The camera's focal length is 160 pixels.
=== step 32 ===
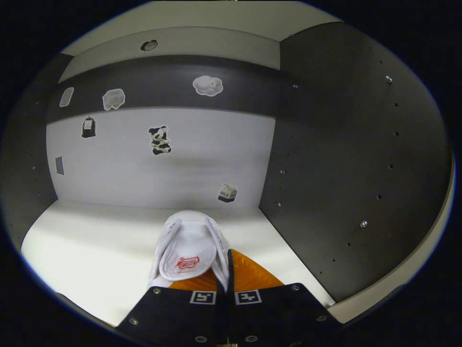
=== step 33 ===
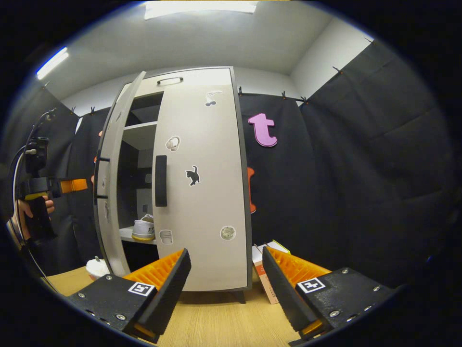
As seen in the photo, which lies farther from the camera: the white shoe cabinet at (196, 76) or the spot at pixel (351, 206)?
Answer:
The spot at pixel (351, 206).
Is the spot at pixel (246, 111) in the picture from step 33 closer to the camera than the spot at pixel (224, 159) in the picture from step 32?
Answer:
No.
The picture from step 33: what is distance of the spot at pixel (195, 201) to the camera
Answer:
Approximately 0.422 m.
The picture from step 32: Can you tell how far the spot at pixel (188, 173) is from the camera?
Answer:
Approximately 0.260 m.
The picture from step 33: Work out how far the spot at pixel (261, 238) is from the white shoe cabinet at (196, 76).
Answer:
Approximately 1.016 m.
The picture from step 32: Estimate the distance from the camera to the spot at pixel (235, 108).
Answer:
Approximately 0.237 m.
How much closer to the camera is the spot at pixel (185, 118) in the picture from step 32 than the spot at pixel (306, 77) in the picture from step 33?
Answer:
1.185 m.
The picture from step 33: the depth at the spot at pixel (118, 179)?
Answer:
Approximately 0.525 m.
